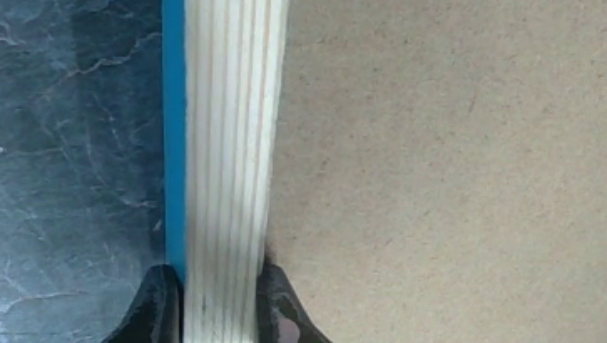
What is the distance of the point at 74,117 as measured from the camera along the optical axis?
123 mm

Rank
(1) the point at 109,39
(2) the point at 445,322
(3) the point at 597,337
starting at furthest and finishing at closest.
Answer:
(3) the point at 597,337
(2) the point at 445,322
(1) the point at 109,39

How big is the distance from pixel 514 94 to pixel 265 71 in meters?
0.054

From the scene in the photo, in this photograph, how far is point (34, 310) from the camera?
0.148 meters

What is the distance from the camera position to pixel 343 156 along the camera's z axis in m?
0.138

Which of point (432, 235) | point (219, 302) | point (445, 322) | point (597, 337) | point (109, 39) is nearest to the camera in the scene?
point (109, 39)

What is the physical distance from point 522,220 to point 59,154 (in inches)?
3.92

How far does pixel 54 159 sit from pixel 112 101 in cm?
1.6

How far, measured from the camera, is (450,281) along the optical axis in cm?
17.1

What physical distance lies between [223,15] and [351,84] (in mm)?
32

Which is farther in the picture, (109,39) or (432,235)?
(432,235)

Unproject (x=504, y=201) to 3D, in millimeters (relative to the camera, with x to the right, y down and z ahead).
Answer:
(42, 6, 158)

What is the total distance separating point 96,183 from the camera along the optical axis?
133 mm

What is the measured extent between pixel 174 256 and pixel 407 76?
0.179 ft

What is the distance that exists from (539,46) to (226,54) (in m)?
0.060

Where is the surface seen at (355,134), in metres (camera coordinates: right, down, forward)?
(0.009, -0.007, 0.136)

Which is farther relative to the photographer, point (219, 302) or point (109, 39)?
point (219, 302)

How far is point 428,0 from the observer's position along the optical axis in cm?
12.2

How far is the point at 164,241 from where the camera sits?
5.81 inches

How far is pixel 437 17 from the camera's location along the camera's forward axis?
125 millimetres

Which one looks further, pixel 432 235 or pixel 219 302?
pixel 432 235

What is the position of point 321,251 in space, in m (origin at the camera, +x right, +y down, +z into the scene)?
(0.003, 0.017, 0.154)

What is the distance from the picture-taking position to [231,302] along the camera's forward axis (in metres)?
0.137
